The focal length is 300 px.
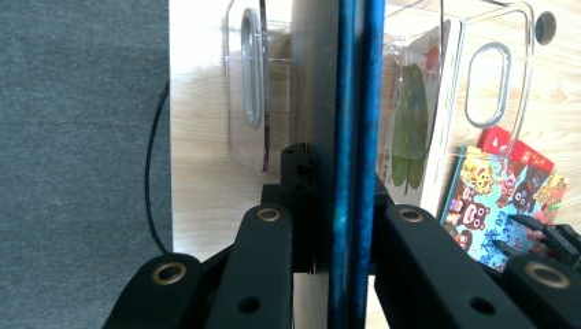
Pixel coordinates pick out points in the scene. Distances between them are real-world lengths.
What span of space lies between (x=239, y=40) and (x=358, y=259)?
0.290m

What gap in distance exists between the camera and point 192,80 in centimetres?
30.3

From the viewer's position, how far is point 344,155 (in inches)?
2.57

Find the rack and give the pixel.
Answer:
(250, 67)

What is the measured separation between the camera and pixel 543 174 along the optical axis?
1.604ft

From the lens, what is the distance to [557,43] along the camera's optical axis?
477 millimetres

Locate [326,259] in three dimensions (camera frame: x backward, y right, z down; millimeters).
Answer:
(-74, 9, 24)

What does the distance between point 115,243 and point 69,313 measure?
0.253 meters

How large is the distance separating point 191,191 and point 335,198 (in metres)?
0.280

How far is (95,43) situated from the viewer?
806 millimetres

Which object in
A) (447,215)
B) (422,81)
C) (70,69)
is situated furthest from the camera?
(70,69)

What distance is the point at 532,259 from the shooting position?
6.2 cm

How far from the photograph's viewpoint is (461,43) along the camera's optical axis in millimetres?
252

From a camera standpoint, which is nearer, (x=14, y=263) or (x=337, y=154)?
(x=337, y=154)

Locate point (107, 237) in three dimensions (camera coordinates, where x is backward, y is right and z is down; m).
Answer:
(-0.900, -0.557, 0.223)

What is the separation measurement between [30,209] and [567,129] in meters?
1.266

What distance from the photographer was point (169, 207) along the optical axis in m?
0.944

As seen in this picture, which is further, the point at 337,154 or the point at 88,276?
the point at 88,276

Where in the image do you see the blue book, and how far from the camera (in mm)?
(352, 103), 64 mm
